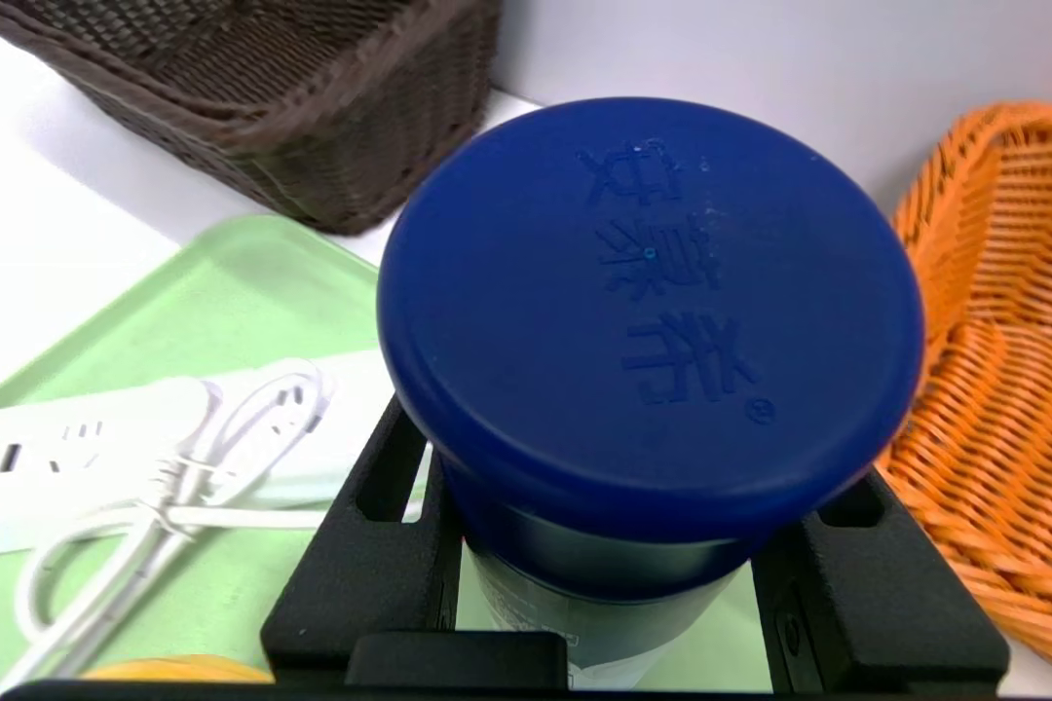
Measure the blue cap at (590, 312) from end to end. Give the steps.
Actual size ≈ 5.3 cm
Opposite edges: (379, 287), (920, 353)
Apparent size = √((920 - 379)² + (353 - 287)²) = 545 px
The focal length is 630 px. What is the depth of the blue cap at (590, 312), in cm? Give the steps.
Distance from the camera = focal length × actual size / apparent size = 630 × 5.3 / 545 = 6.1 cm
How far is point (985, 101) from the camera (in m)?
0.253
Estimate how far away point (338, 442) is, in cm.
23.1
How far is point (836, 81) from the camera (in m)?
0.283
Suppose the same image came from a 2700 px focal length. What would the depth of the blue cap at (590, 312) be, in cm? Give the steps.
Distance from the camera = focal length × actual size / apparent size = 2700 × 5.3 / 545 = 26.3 cm
